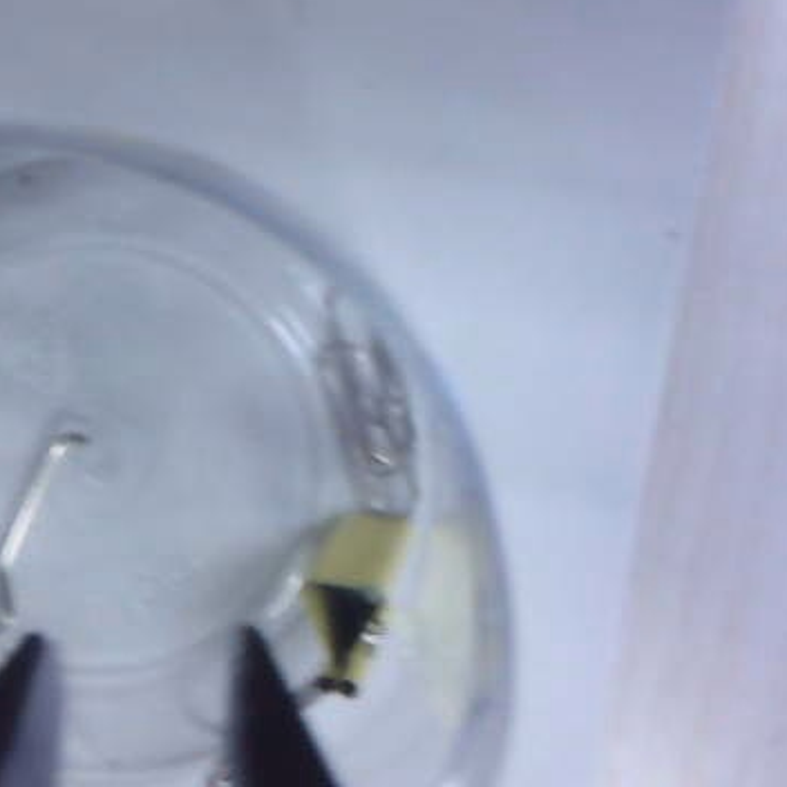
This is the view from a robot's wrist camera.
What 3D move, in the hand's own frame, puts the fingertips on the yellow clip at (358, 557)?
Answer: right: 1.0 in, down: 1.1 in, forward: 1.6 in
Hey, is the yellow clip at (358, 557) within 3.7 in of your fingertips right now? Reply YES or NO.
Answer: YES
